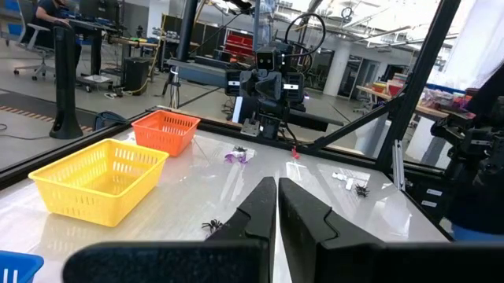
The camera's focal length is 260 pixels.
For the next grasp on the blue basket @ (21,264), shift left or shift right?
I'd say left.
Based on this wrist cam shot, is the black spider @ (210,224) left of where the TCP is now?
Yes.
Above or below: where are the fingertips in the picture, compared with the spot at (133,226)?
The fingertips appear above the spot at (133,226) in the picture.
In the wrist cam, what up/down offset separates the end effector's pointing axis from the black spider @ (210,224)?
It's 0.179 metres down.
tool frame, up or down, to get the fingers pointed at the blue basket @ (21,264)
Go down.
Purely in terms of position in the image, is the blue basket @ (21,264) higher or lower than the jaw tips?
The blue basket @ (21,264) is lower in the image.
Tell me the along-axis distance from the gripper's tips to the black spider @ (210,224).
0.209 metres in the pointing direction.
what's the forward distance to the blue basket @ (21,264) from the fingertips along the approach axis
0.055 metres or so.
